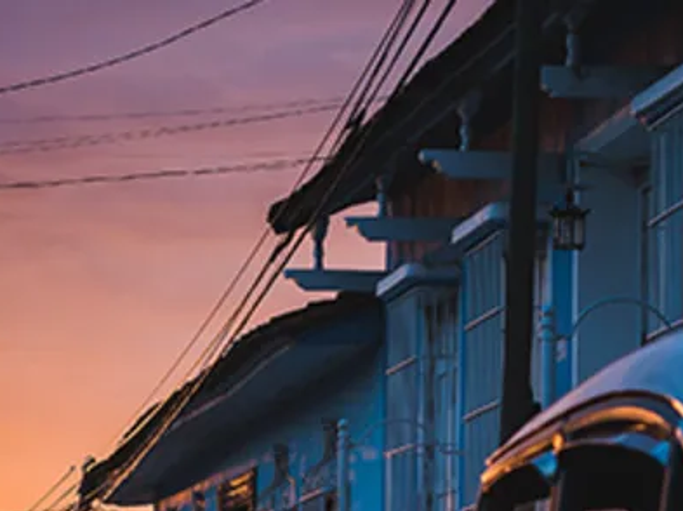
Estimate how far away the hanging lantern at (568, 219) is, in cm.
1700.8
